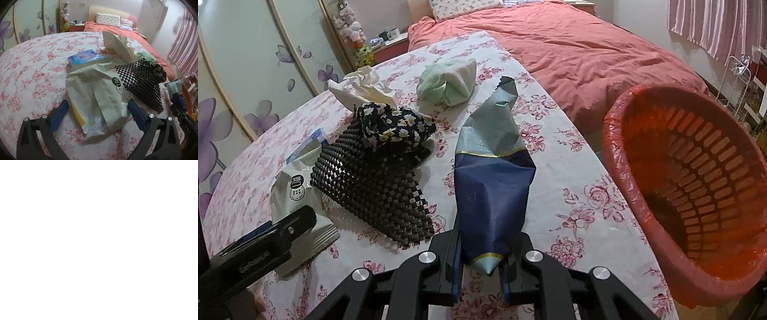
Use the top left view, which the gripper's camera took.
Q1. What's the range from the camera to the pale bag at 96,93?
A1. about 0.100 meters

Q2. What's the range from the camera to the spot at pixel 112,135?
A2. about 0.091 meters

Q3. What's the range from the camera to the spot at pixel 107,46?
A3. about 0.222 meters

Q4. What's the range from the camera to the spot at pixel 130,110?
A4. about 0.096 meters

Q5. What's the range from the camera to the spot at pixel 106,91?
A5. about 0.100 meters

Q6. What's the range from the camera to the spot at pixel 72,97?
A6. about 0.101 meters

